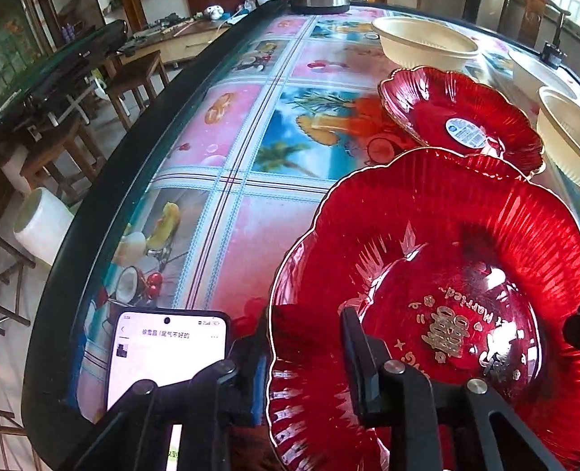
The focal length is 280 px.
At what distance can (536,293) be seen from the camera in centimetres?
12.0

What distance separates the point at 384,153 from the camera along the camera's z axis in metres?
0.196

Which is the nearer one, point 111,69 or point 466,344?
point 466,344

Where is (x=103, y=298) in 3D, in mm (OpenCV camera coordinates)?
(-127, 41, 154)

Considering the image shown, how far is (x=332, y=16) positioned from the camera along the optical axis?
1.333 ft

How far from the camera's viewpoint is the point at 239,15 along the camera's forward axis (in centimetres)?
167.2

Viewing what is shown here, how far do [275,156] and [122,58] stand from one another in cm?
265.4

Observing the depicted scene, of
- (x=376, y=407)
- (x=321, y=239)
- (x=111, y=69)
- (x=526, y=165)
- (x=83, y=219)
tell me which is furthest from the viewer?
(x=111, y=69)

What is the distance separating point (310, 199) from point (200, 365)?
0.388 ft

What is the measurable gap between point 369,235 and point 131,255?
0.498ft

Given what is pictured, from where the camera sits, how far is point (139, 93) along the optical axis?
1331mm

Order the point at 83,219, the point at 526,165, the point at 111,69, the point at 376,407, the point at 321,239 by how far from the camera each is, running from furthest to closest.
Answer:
the point at 111,69 → the point at 83,219 → the point at 526,165 → the point at 321,239 → the point at 376,407

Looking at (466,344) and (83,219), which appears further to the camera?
(83,219)

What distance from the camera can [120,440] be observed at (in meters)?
0.047

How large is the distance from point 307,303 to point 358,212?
0.162ft

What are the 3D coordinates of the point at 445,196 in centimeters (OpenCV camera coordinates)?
(8.6, -2.2, 13.6)

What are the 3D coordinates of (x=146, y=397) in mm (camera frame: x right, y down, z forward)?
(-42, 46, 62)

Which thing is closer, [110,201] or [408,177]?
[408,177]

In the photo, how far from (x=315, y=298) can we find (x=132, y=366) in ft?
0.341

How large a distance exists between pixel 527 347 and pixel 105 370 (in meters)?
0.257

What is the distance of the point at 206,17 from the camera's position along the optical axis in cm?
177.0

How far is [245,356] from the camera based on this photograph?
8.5 cm

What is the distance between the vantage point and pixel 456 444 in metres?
0.051
